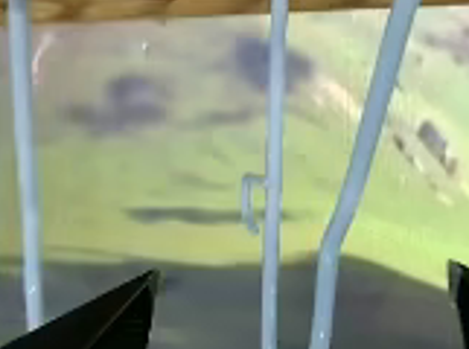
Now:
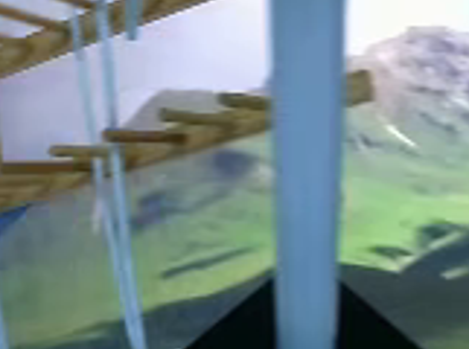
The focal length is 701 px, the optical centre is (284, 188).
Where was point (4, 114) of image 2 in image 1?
out of view
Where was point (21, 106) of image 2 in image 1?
out of view
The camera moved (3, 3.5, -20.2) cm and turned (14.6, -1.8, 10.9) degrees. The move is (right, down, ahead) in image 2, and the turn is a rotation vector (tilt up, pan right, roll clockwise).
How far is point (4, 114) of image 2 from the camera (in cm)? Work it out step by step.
Same point in image 1: out of view, so can't triangulate
Estimated depth: about 55.5 cm
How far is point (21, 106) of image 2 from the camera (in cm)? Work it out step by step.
Same point in image 1: out of view, so can't triangulate
Estimated depth: about 54.9 cm
